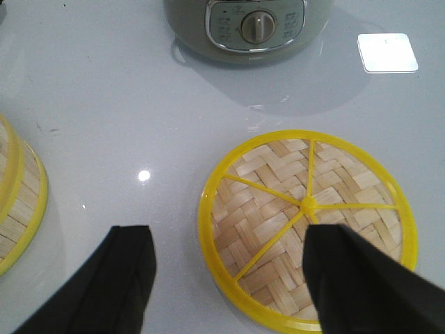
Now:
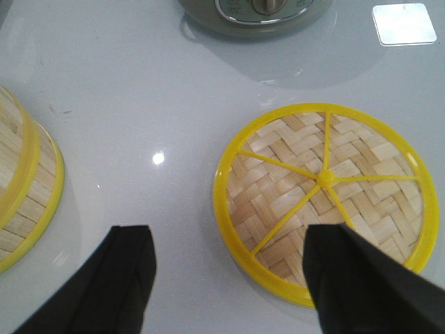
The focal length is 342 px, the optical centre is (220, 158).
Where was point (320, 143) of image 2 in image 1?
[304, 170]
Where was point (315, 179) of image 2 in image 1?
[298, 206]
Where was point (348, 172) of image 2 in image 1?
[331, 199]
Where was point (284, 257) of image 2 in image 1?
[266, 283]
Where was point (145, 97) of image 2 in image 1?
[134, 117]
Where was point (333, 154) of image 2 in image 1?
[316, 181]
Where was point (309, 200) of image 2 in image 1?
[293, 226]
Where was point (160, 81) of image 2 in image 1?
[149, 102]
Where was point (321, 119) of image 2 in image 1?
[305, 146]
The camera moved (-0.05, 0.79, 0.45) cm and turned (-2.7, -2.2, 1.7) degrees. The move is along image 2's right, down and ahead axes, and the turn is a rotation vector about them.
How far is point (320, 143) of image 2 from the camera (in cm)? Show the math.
Same point in image 1: (304, 170)
Lens distortion: small
Without the rotation = (304, 170) rotated by (2.7, 2.2, -1.7) degrees = (318, 151)
Parallax in y = 151 - 143 = 8 px, too small to triangulate
Estimated depth ≈ 35.9 cm
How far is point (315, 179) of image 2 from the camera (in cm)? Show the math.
Same point in image 1: (298, 206)
Lens distortion: small
Without the rotation = (298, 206) rotated by (2.7, 2.2, -1.7) degrees = (313, 188)
Parallax in y = 188 - 179 = 9 px, too small to triangulate
Estimated depth ≈ 33.2 cm
